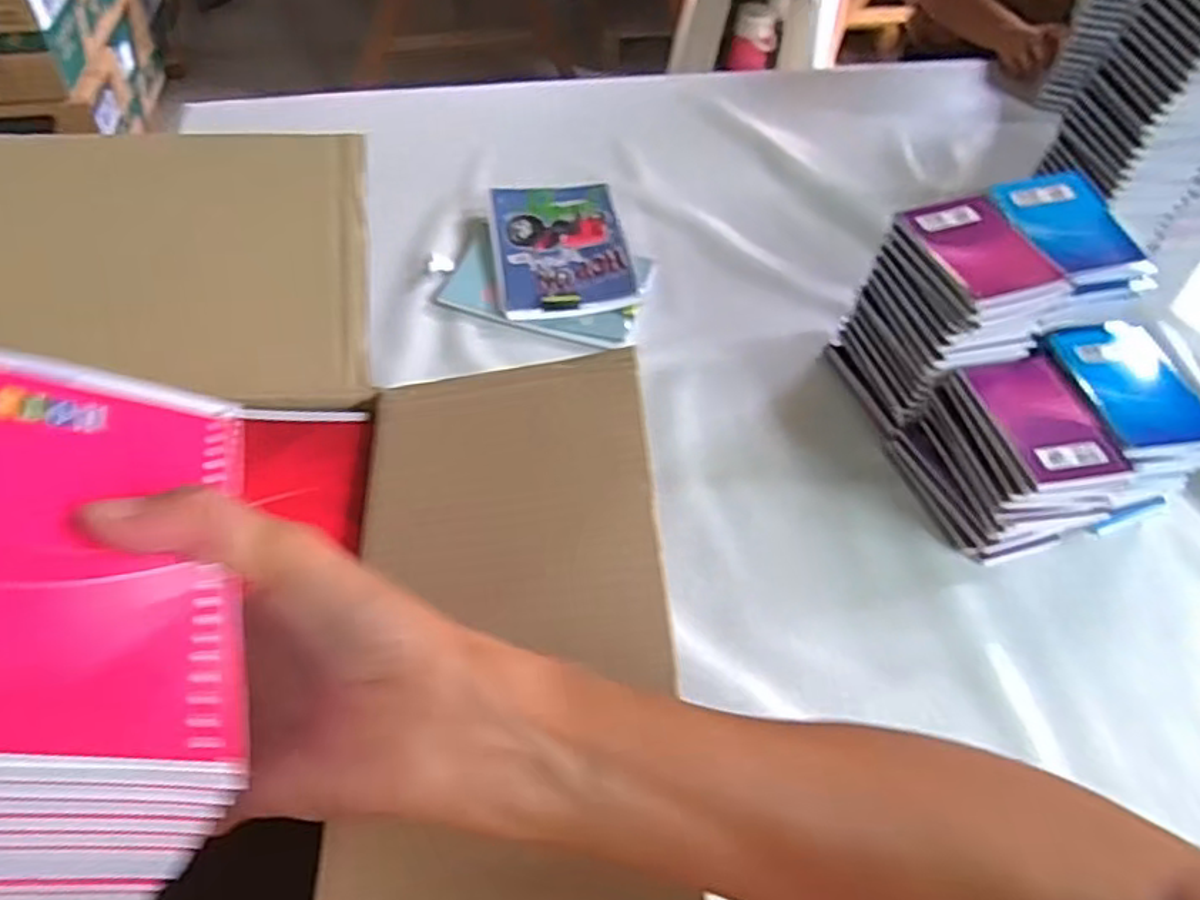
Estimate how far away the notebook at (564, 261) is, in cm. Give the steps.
Endpoints: (493, 259), (633, 259)
Physical size ≈ 16.3 cm
Size in the image = 633 - 493 = 140 px
Focal length ≈ 820 px
Depth = focal length × physical size / size in the image = 820 × 16.3 / 140 = 95.5 cm
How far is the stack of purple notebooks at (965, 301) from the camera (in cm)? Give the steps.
Endpoints: (847, 381), (1040, 253)
Physical size ≈ 21.8 cm
Size in the image = √((1040 - 847)² + (381 - 253)²) = 232 px
Depth = focal length × physical size / size in the image = 820 × 21.8 / 232 = 77.1 cm
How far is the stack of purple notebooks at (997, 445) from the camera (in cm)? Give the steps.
Endpoints: (948, 374), (1065, 538)
Physical size ≈ 17.6 cm
Size in the image = √((1065 - 948)² + (538 - 374)²) = 201 px
Depth = focal length × physical size / size in the image = 820 × 17.6 / 201 = 71.8 cm
